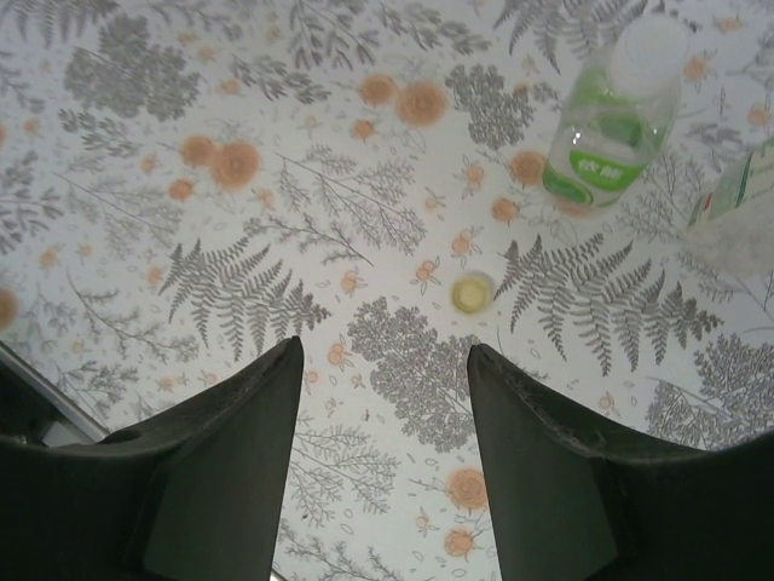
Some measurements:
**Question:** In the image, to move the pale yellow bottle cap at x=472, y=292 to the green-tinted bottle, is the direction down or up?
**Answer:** up

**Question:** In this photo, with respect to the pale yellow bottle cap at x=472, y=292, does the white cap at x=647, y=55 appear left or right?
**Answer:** right

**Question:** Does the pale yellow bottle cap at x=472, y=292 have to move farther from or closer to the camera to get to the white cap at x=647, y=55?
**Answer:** closer

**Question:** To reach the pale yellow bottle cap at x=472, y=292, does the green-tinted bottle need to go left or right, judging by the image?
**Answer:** left

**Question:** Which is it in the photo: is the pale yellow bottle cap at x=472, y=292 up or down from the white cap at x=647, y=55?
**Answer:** down

